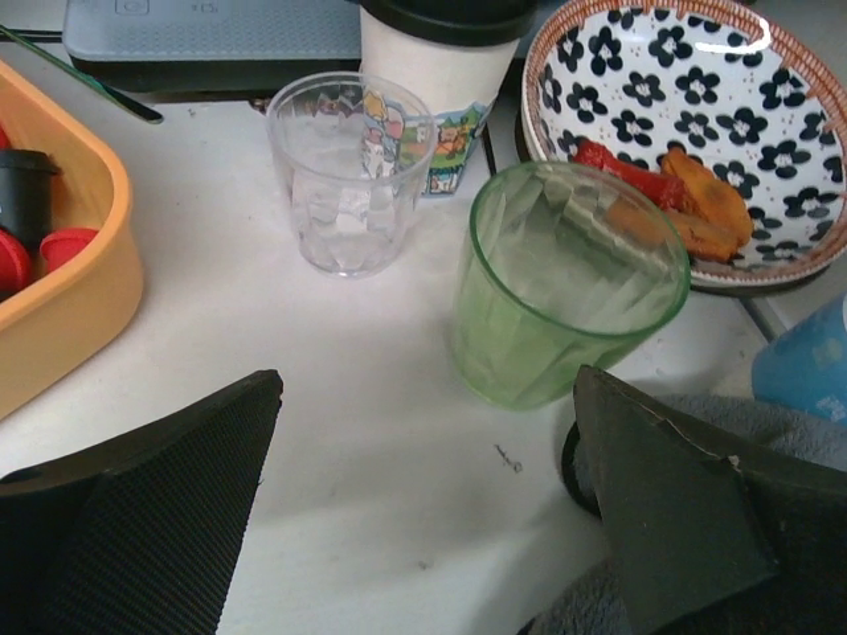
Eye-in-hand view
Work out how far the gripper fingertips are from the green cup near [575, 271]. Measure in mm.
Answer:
127 millimeters
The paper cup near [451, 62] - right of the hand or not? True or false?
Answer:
True
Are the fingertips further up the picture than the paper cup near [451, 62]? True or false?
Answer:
False
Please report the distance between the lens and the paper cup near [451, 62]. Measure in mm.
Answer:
232 millimeters
